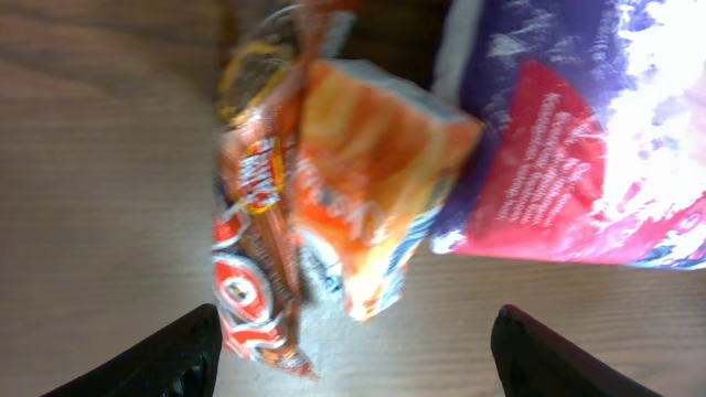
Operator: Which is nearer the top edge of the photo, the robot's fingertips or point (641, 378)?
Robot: The robot's fingertips are nearer the top of the photo than point (641, 378).
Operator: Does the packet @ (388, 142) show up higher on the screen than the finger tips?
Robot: Yes.
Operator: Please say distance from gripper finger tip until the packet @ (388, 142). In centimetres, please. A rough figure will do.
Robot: That's about 5 cm.
